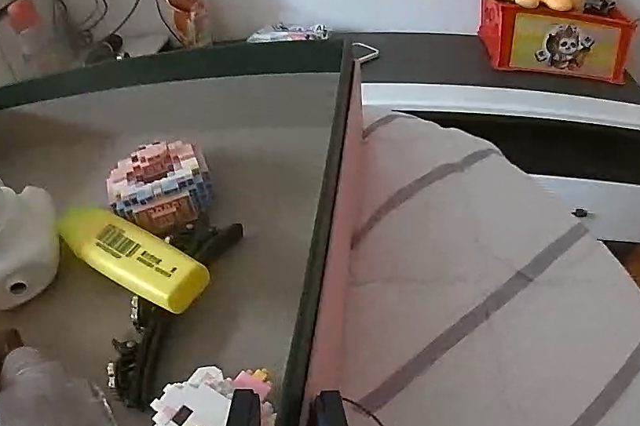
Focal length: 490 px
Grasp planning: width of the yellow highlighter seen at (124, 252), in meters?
approx. 0.024 meters
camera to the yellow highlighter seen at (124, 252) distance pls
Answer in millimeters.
approx. 186 millimeters
